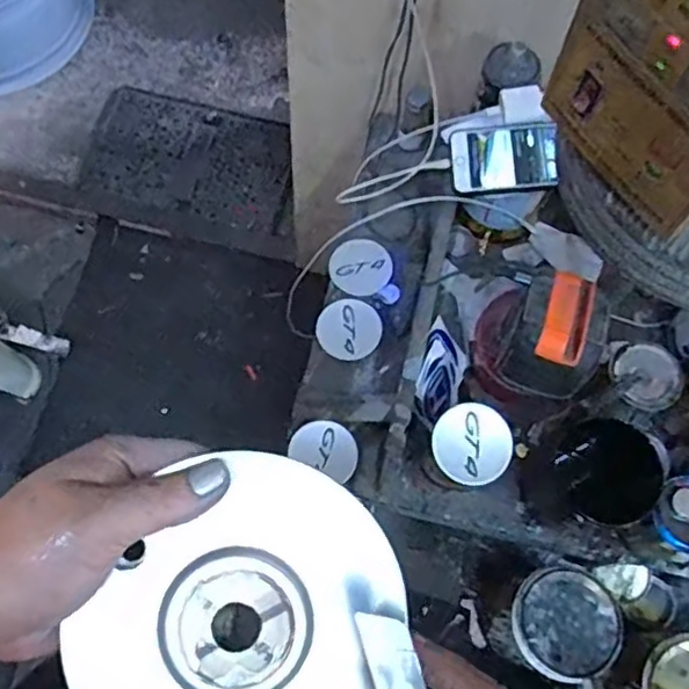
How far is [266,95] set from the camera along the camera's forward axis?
163.2 cm

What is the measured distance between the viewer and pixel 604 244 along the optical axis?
503 millimetres

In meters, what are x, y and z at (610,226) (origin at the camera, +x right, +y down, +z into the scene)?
(0.182, -0.080, 0.490)

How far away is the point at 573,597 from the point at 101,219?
1158 millimetres

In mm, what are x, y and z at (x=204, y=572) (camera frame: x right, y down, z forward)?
(-59, 97, 304)

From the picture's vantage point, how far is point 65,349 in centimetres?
140.6

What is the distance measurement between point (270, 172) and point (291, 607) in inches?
52.80

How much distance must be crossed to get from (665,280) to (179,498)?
1.175ft

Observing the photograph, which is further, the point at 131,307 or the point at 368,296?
the point at 131,307

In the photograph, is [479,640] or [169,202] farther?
[169,202]

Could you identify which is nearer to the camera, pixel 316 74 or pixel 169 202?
pixel 316 74

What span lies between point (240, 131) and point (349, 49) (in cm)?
77.4

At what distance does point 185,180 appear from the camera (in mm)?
1559

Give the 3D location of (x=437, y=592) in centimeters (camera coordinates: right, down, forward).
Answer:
(16.7, 44.3, 128.5)

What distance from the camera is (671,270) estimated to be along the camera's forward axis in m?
0.474

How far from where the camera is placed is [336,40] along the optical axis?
85.7 centimetres

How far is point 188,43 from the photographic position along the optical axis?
170.6 centimetres

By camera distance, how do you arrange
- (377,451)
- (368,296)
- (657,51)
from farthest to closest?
(368,296) > (377,451) > (657,51)

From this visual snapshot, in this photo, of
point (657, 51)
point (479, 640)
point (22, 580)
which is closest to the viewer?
point (22, 580)

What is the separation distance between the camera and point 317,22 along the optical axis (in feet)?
2.753

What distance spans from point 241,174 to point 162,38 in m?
0.440

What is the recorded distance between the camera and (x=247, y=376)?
1.407 m

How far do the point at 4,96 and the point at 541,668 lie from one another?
5.203 ft
